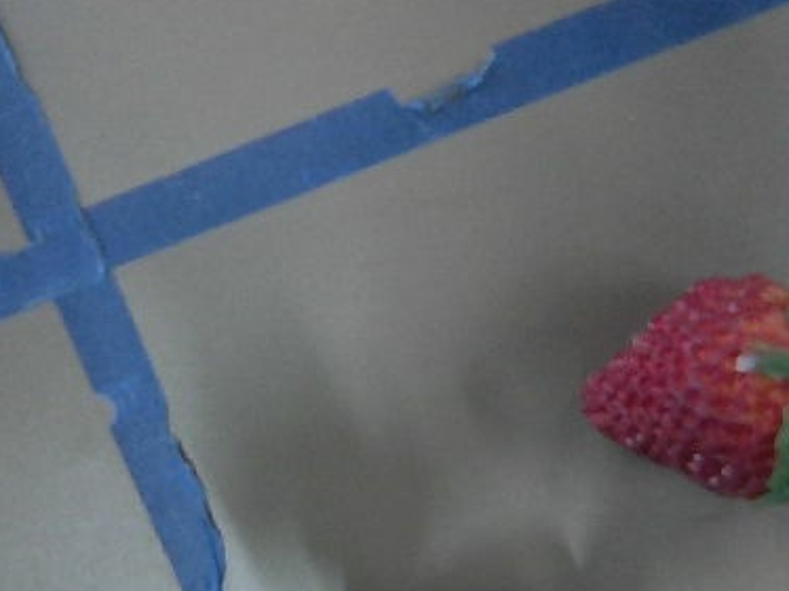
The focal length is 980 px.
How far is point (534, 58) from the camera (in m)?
0.147
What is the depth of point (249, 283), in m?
0.151
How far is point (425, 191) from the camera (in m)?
0.149
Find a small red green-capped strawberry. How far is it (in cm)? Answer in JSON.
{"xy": [745, 391], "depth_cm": 12.7}
